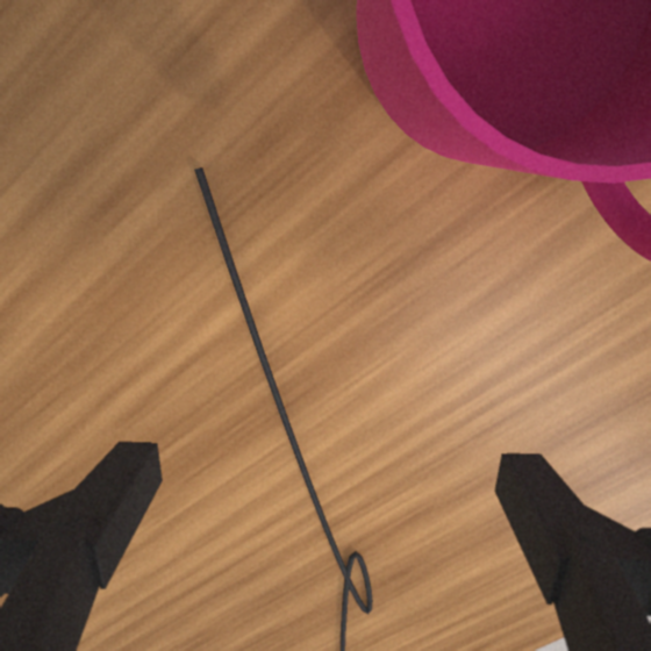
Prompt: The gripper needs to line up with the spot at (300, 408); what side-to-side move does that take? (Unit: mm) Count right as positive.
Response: -13

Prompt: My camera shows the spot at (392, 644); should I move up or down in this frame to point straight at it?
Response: down

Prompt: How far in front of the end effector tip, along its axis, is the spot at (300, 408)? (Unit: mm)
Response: 76

